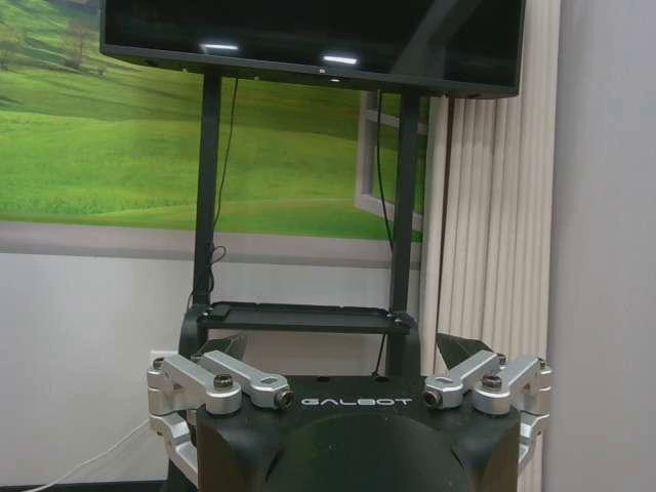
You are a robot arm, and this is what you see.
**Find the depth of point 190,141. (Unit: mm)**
1123

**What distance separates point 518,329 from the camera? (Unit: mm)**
1135

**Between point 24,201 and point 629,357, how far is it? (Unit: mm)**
1570

